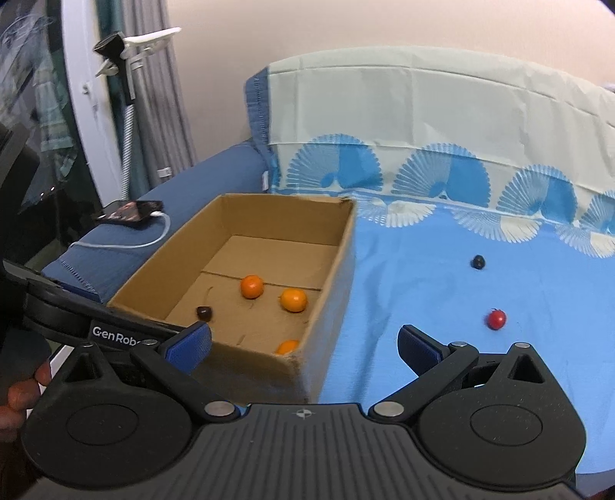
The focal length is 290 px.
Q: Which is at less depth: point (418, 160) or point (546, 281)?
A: Point (546, 281).
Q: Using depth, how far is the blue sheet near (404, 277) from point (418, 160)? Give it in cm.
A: 34.2 centimetres.
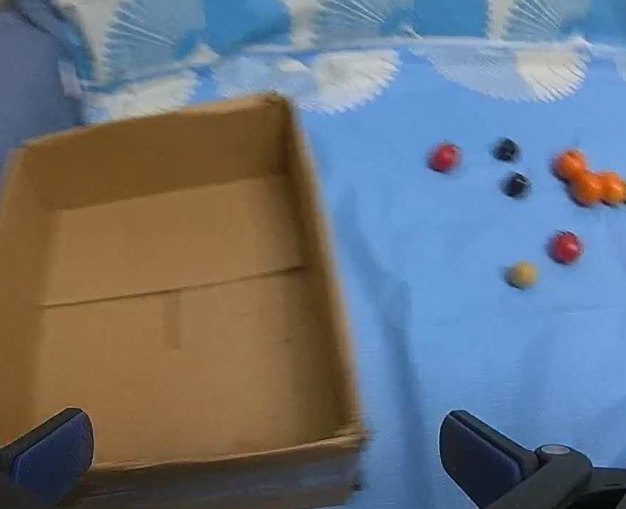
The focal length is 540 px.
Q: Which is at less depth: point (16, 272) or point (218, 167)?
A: Point (16, 272).
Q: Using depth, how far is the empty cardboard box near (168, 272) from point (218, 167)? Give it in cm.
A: 12.4 centimetres.
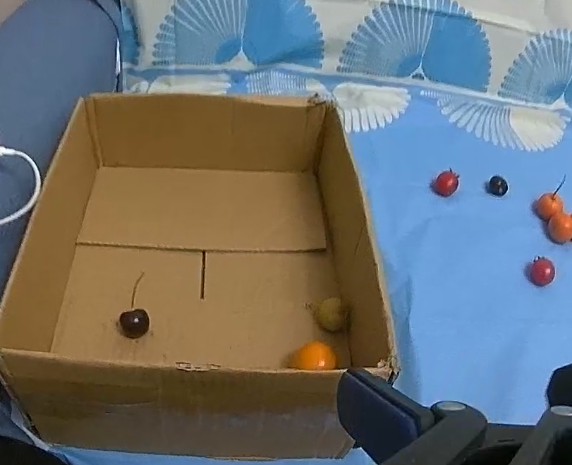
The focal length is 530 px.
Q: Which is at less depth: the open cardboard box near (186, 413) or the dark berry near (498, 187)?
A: The open cardboard box.
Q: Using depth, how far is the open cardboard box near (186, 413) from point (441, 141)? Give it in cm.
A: 55.5 centimetres.
